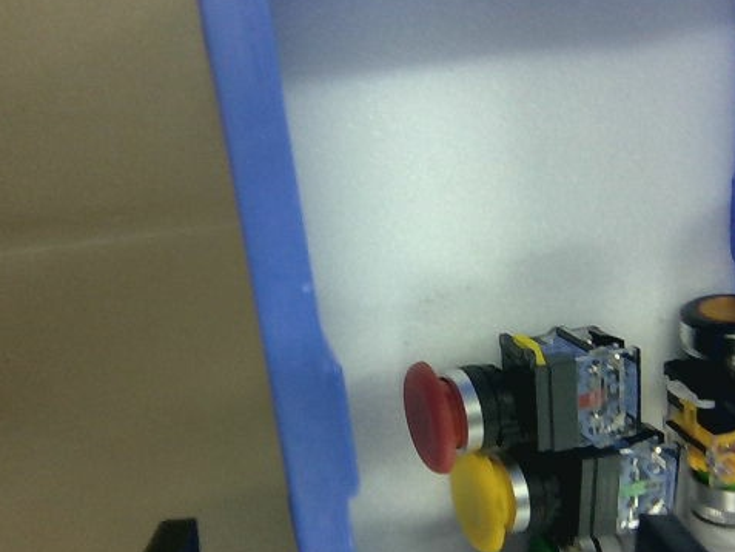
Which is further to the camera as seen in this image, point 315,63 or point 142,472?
point 142,472

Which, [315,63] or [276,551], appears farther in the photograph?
[276,551]

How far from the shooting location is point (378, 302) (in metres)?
0.28

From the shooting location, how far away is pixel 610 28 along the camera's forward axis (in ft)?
0.87

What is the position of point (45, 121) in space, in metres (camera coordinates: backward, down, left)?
(-0.251, -0.055, 0.114)

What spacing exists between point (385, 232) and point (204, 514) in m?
0.14

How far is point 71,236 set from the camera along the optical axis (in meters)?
0.26

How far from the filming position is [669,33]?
27.0cm

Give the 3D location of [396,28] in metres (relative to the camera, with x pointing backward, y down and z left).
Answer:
(-0.251, -0.087, -0.010)

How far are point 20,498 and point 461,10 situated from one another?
0.25 meters

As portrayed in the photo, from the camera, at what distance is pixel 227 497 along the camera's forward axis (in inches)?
11.77

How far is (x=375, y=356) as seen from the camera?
0.908 ft

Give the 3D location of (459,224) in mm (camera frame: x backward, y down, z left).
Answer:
(-273, -20, -35)

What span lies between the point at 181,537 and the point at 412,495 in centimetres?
17.1

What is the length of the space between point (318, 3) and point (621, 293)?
163 millimetres

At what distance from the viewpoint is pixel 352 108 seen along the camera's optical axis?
0.837 feet

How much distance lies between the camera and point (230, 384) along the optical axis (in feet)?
0.94

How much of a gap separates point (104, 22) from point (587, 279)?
20.6 cm

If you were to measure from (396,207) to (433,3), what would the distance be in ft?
0.24

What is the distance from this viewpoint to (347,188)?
0.26 m

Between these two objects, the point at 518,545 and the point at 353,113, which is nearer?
the point at 353,113
